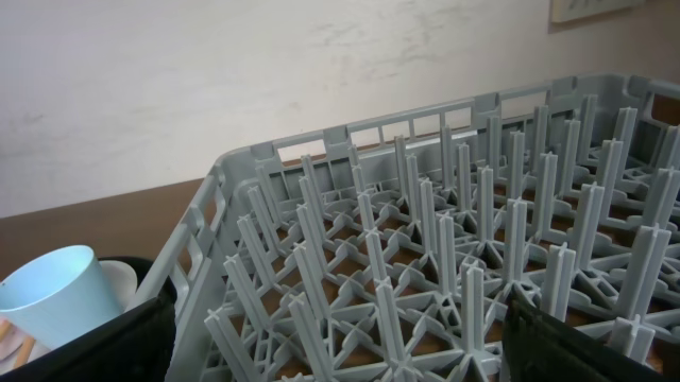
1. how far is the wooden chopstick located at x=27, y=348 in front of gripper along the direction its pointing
About 0.161 meters.
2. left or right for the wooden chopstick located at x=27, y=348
Left.
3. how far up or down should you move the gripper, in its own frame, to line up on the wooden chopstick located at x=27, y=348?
0.203 meters down.
